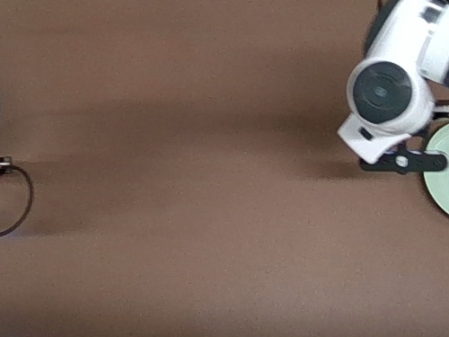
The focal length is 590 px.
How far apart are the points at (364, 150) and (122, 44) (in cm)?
54.8
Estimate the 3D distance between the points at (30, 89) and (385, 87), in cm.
71.4
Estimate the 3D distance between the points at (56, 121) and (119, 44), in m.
0.195
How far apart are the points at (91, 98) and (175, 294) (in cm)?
39.4
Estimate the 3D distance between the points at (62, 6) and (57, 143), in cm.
28.5
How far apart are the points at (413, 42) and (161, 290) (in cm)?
60.1
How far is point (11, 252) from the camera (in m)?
1.023
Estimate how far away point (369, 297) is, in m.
1.001
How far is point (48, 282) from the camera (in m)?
1.008
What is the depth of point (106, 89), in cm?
112.3
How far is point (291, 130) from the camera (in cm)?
109.9
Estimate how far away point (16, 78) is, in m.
1.133
